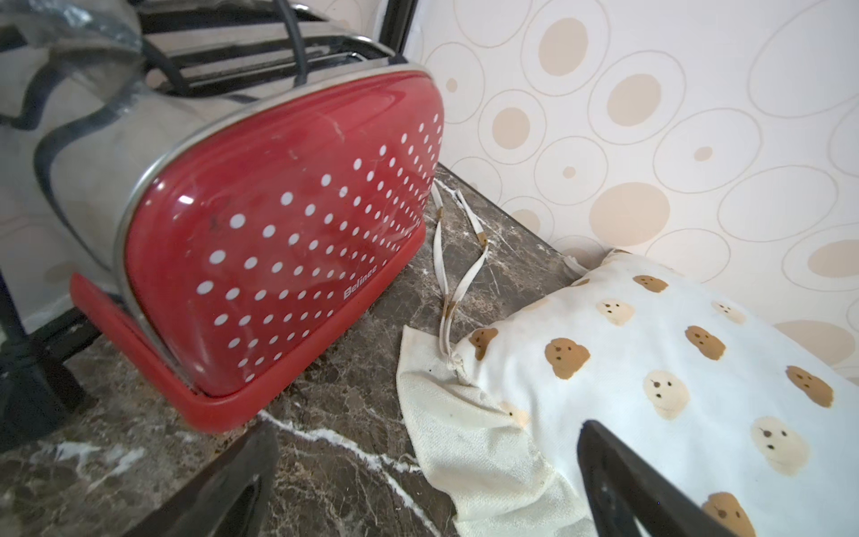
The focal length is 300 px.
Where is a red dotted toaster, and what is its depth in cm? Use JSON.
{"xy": [257, 196], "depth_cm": 12.6}
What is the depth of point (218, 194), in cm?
11.4
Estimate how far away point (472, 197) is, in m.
0.491
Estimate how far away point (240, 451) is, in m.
0.079
